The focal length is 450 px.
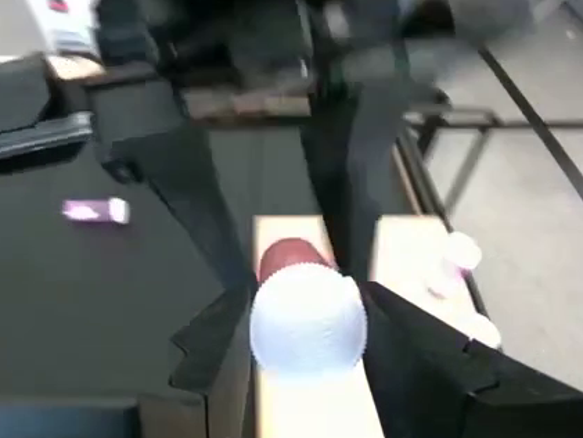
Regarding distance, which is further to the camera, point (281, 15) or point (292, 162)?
point (292, 162)

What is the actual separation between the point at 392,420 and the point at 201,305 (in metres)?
0.38

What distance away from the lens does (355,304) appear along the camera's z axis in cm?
10.1

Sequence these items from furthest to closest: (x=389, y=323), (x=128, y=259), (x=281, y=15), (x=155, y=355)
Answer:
(x=128, y=259), (x=155, y=355), (x=281, y=15), (x=389, y=323)

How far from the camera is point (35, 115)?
116 mm

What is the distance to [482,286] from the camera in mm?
1554

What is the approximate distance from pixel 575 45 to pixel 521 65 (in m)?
0.47

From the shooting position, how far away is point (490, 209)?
1.80m

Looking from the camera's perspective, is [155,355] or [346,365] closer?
[346,365]

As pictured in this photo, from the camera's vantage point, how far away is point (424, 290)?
0.43 metres

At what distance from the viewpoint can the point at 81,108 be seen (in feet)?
0.41

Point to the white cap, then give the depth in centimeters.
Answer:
(308,316), 9.9 centimeters

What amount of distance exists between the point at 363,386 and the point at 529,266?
1477mm

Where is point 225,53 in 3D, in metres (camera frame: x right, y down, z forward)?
(-0.021, -0.051, 0.138)

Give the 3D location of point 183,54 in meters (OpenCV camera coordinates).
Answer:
(-0.034, -0.051, 0.136)

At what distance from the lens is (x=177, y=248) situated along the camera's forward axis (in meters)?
0.49

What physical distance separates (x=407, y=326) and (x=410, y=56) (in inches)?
4.37

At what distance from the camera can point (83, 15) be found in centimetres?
213.8
